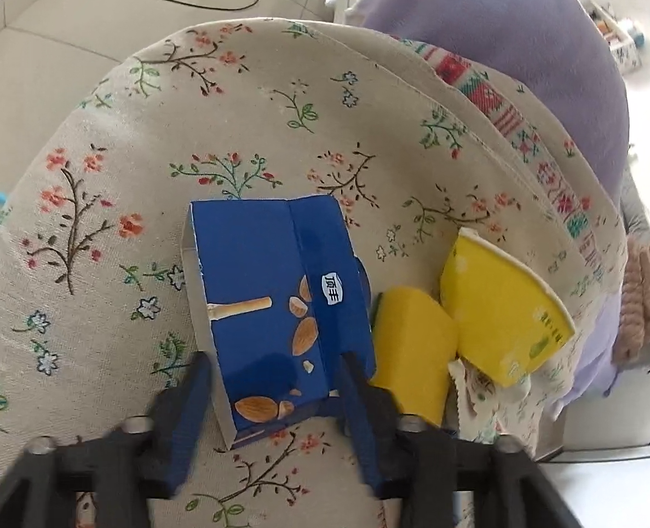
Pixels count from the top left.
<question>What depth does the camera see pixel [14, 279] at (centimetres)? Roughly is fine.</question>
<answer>8</answer>
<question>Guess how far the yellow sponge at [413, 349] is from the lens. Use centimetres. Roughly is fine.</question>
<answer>16</answer>
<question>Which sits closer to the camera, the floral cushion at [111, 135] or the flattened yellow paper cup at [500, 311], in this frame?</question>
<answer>floral cushion</answer>
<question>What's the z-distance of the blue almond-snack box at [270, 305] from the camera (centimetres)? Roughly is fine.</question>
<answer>12</answer>
